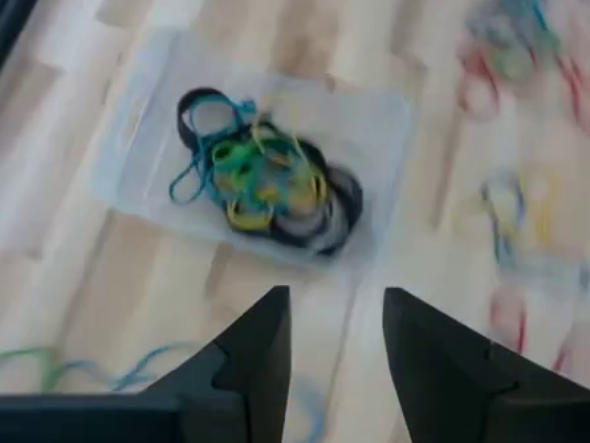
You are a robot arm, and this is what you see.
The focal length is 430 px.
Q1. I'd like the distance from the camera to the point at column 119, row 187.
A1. Estimated at 36.0 cm.

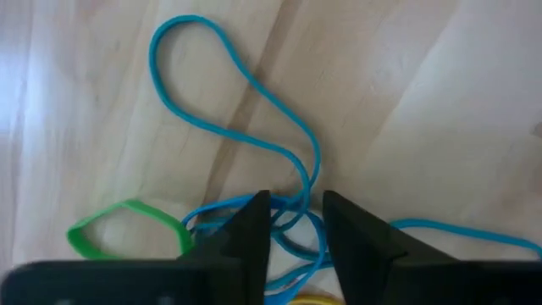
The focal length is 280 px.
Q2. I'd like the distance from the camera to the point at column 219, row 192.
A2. Estimated at 11.2 cm.

